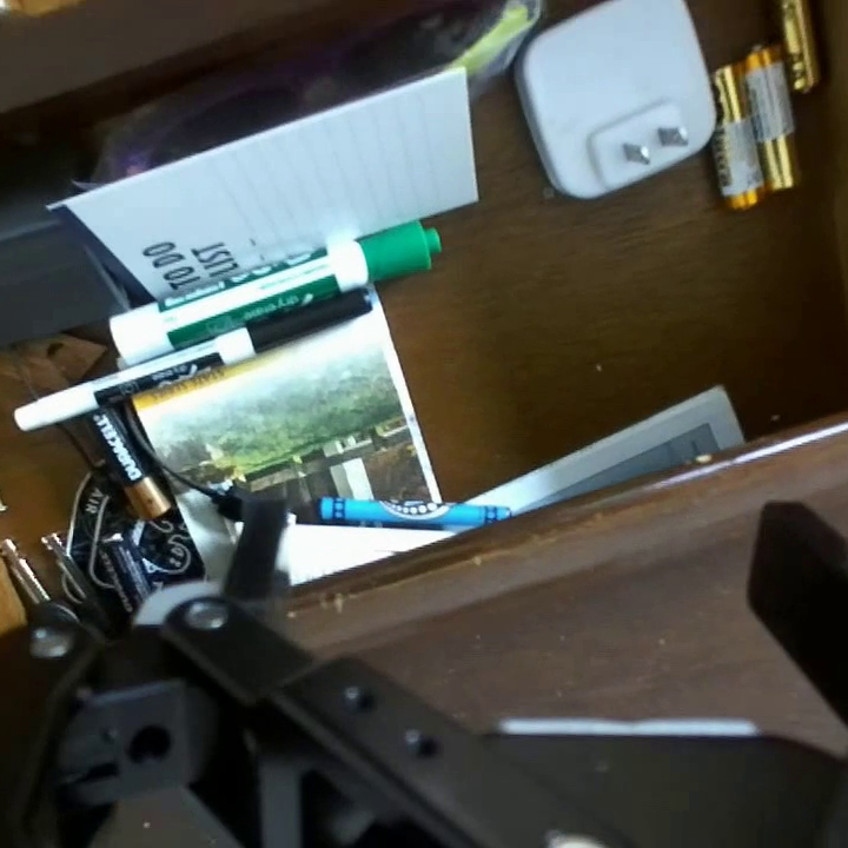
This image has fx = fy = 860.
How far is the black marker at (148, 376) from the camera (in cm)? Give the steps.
Physical span ≈ 13.5 cm
Endpoints: (16, 424), (370, 298)
Span in pixels = √((370 − 16)² + (424 − 298)²) = 376 px
Distance = focal length × physical span / span in pixels = 860 × 13.5 / 376 = 30.9 cm
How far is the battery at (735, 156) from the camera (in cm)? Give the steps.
Physical span ≈ 4.9 cm
Endpoints: (720, 68), (745, 208)
Span in pixels = √((745 − 720)² + (208 − 68)²) = 142 px
Distance = focal length × physical span / span in pixels = 860 × 4.9 / 142 = 29.7 cm
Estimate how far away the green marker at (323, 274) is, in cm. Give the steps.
Physical span ≈ 12.0 cm
Endpoints: (115, 342), (439, 237)
Span in pixels = √((439 − 115)² + (342 − 237)²) = 341 px
Distance = focal length × physical span / span in pixels = 860 × 12.0 / 341 = 30.3 cm
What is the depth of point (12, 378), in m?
0.33
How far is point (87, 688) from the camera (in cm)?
10.1
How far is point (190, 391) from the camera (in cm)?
32.5
